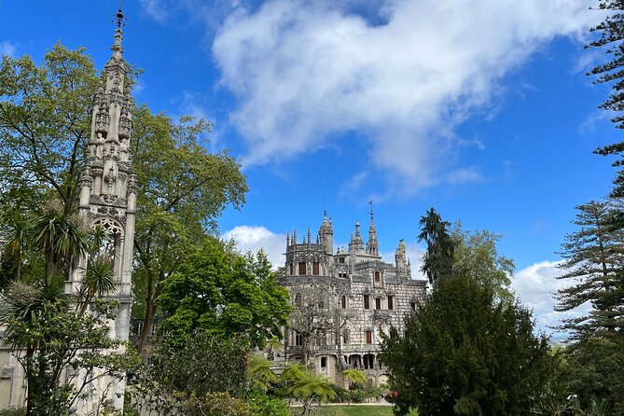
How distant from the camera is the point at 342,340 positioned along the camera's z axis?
50.0m

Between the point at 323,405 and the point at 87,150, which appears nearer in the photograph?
the point at 87,150

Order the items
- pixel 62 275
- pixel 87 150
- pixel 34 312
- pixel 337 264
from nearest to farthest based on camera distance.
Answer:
pixel 34 312
pixel 62 275
pixel 87 150
pixel 337 264

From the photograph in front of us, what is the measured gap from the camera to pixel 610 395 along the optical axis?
2200 cm

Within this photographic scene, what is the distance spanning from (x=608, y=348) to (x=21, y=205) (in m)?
29.7

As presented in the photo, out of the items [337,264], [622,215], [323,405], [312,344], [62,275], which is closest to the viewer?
[62,275]

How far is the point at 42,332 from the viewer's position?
1145 cm

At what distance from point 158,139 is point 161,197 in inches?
131

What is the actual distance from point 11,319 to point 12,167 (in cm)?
1556

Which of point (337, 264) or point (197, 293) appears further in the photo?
point (337, 264)

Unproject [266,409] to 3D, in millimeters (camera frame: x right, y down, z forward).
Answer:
(-1693, 7444, 17578)

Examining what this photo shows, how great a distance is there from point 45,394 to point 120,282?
5.86 metres

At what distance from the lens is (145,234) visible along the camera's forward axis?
2603 centimetres

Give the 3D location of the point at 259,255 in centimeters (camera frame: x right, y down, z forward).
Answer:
(-294, 265, 2675)

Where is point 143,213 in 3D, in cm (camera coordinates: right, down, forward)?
(-910, 28, 2558)

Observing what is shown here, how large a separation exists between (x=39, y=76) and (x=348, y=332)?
37.7 metres

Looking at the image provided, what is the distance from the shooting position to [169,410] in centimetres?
1387

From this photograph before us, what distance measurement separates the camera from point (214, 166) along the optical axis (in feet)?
91.1

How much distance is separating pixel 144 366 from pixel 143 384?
2.08 feet

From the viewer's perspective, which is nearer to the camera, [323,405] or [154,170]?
[154,170]

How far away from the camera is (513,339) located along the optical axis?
48.1ft

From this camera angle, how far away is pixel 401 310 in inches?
2141

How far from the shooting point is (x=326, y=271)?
50281 millimetres
